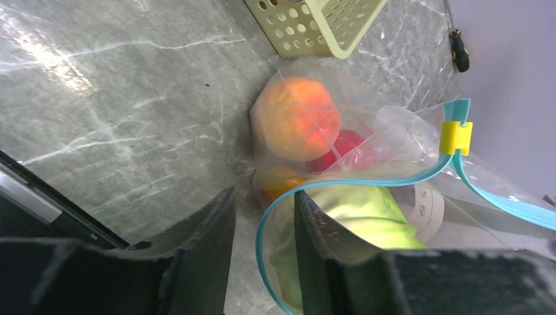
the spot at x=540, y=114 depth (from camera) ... 24.9 inches
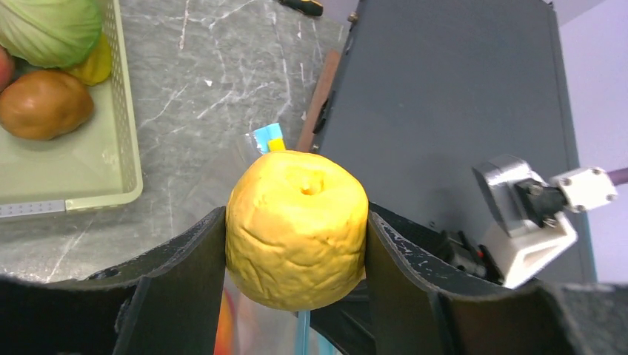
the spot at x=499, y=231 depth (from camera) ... 7.8 inches
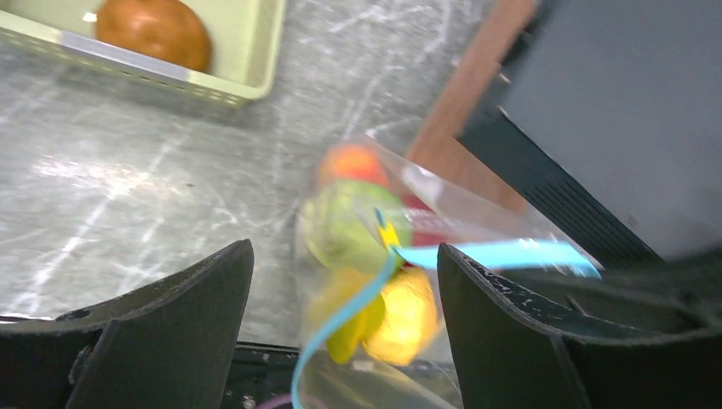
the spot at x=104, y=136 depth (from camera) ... 12.9 inches
